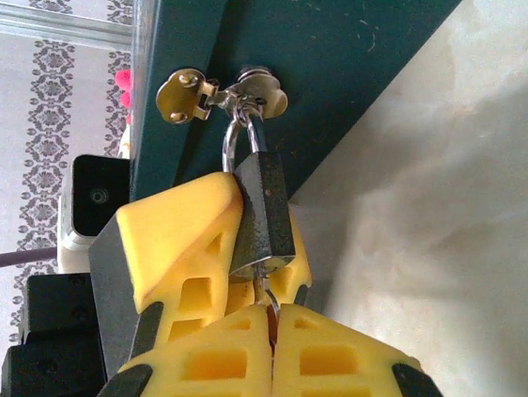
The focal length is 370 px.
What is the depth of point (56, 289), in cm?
13.7
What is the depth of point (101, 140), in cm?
72.5
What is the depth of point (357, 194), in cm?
13.4
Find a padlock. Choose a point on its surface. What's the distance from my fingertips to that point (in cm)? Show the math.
Where the fingertips would meet: at (268, 324), depth ~ 9.3 cm
Padlock: at (264, 246), depth ~ 9.0 cm
Ahead = object depth - fingertip depth = 9.0 - 9.3 = -0.3 cm
Right of the fingertips ~ -0.1 cm
Down from the fingertips ~ -2.0 cm
Distance = sqrt(ahead**2 + right**2 + down**2) = sqrt((-0.3)**2 + (-0.1)**2 + (-2.0)**2) = 2.0 cm
